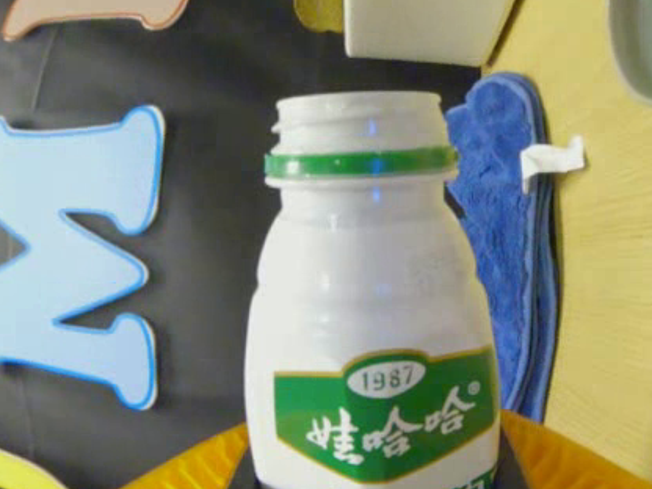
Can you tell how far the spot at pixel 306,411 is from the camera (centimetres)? ~9 cm.
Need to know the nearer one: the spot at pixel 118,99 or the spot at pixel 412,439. The spot at pixel 412,439.
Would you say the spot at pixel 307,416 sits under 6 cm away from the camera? Nope.
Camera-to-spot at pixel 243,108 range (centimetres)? ~56 cm.
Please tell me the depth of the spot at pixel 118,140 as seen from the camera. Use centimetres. ~57 cm.
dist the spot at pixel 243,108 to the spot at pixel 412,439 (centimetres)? ~53 cm.
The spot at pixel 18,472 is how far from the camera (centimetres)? ~55 cm.
